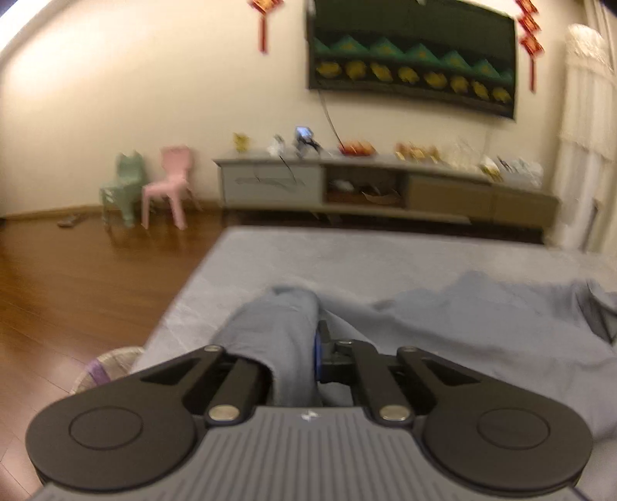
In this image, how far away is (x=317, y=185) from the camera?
1589mm

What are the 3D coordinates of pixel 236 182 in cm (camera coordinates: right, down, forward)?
(-43.3, -47.7, 161.9)

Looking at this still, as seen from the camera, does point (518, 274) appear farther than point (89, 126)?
No

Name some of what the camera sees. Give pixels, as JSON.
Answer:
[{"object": "grey garment", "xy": [481, 328]}]

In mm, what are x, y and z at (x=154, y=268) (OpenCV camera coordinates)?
(-835, 29, 1399)

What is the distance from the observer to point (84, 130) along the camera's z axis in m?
1.729

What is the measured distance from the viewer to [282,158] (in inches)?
61.28

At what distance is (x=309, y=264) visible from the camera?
0.535 metres

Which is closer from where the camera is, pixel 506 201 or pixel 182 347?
pixel 182 347

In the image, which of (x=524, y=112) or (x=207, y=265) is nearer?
(x=207, y=265)

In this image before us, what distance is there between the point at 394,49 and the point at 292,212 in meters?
1.261

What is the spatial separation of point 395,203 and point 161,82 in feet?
6.074

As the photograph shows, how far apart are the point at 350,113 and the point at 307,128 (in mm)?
329

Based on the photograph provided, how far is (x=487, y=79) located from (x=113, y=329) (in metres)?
2.470

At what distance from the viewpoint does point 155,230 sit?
1806 mm

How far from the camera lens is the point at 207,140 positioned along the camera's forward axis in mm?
1813

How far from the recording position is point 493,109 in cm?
140.1

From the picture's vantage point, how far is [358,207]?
1628mm
